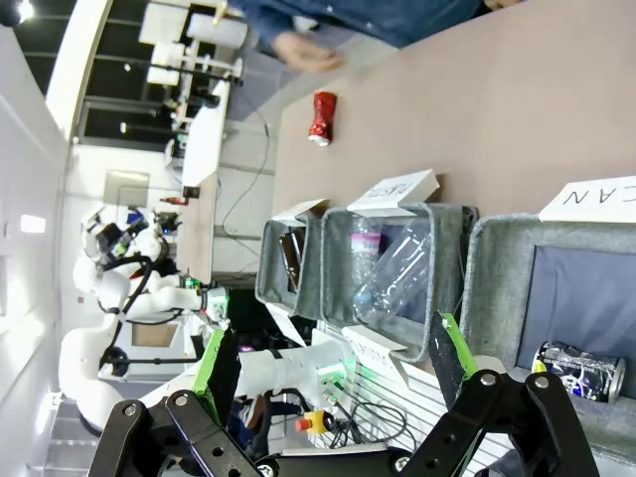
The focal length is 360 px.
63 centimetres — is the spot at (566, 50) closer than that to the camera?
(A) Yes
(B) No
A

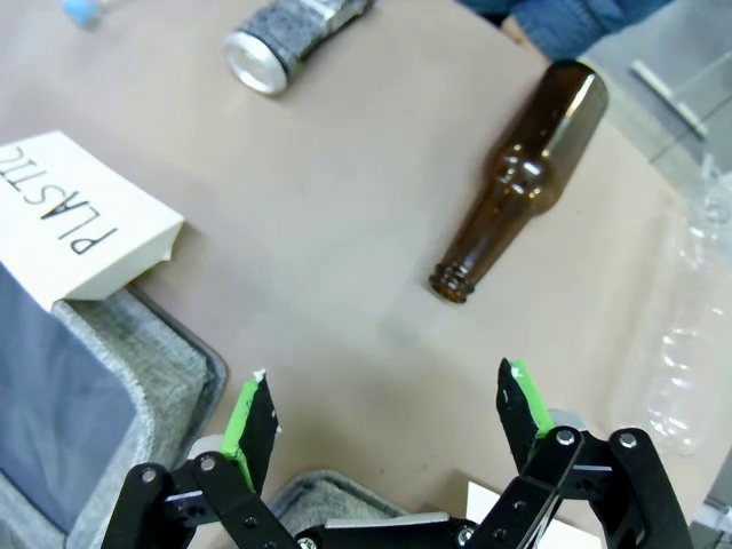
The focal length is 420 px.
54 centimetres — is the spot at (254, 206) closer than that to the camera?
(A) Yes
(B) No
A

